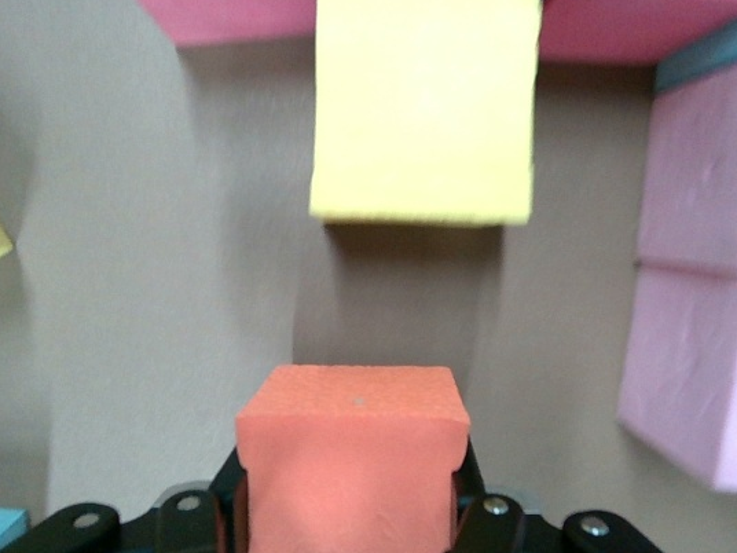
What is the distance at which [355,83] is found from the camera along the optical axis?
139 millimetres

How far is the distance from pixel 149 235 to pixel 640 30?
0.18 m

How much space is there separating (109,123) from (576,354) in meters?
0.20

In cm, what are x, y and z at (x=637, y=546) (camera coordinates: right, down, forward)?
(5.1, 5.1, 9.8)

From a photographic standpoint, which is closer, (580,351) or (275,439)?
(275,439)

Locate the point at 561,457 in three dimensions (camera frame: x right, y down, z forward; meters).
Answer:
(0.078, 0.073, 0.211)

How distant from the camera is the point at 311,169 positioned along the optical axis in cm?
19.8

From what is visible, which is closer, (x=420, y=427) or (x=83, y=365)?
(x=420, y=427)

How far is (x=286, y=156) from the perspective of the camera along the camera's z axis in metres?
0.20

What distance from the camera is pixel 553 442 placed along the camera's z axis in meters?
0.21

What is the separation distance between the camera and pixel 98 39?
7.54 inches

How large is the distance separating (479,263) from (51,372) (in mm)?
165

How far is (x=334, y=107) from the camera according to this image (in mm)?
139

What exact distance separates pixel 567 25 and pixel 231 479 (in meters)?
0.16

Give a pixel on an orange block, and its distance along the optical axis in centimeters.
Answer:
[351,475], 12.8 centimeters

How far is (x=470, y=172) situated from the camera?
0.14 m

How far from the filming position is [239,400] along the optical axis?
0.20 meters
